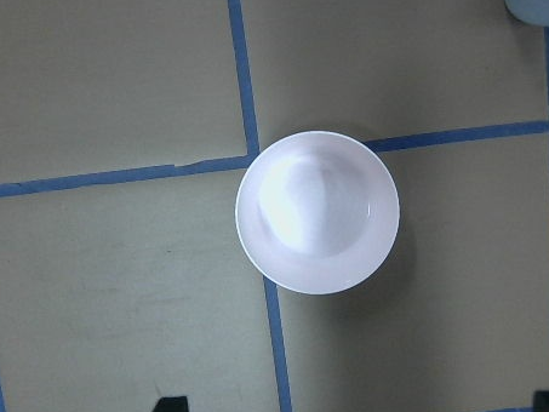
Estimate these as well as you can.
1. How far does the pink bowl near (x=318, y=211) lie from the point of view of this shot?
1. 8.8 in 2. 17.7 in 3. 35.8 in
2
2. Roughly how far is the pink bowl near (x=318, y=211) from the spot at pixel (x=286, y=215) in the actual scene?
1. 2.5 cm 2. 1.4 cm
1
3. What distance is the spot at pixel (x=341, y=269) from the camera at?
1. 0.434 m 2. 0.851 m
1
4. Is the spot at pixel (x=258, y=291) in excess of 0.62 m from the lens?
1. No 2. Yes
1
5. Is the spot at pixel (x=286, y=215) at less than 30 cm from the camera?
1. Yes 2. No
2
